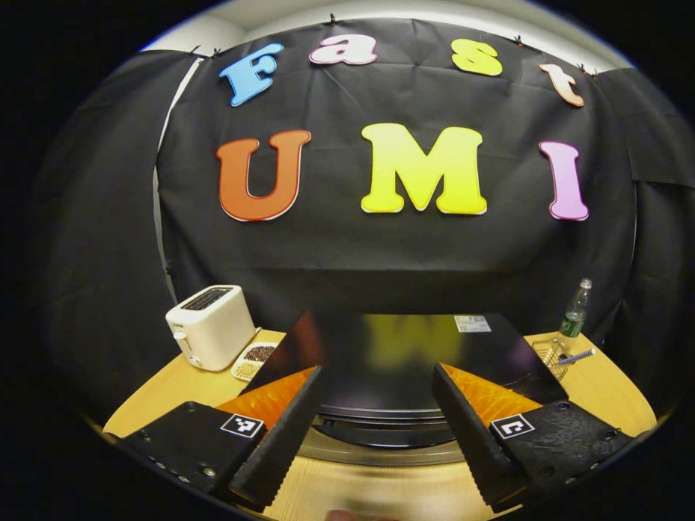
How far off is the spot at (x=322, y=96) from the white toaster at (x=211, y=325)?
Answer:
The white toaster at (x=211, y=325) and the spot at (x=322, y=96) are 77.1 cm apart.
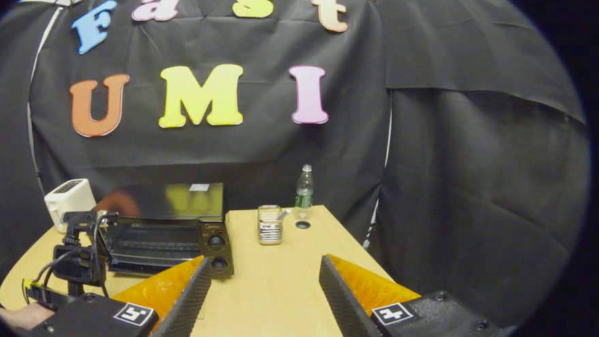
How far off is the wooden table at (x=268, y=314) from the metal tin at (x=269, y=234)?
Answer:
The metal tin at (x=269, y=234) and the wooden table at (x=268, y=314) are 29.6 cm apart.
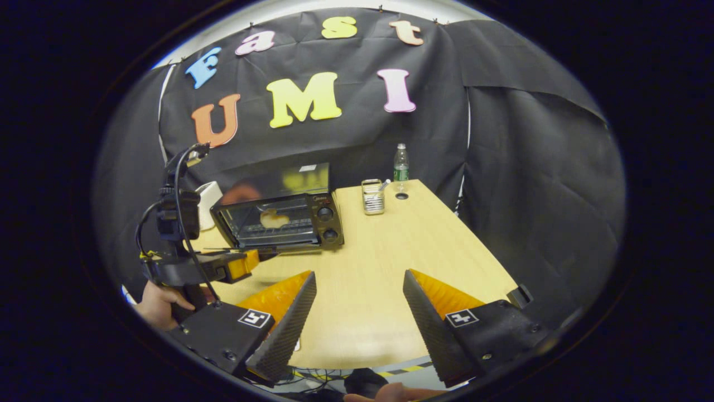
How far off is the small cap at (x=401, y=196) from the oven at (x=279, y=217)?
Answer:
The oven at (x=279, y=217) and the small cap at (x=401, y=196) are 47.6 cm apart.
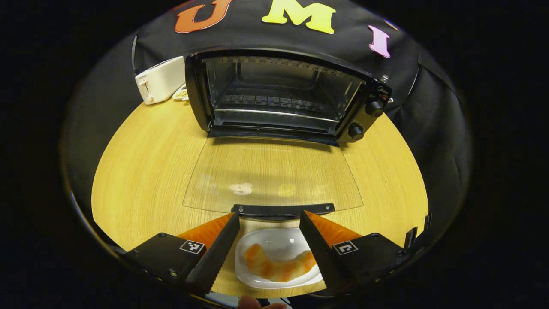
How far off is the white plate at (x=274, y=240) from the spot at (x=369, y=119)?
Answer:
The spot at (x=369, y=119) and the white plate at (x=274, y=240) are 29.0 cm apart.
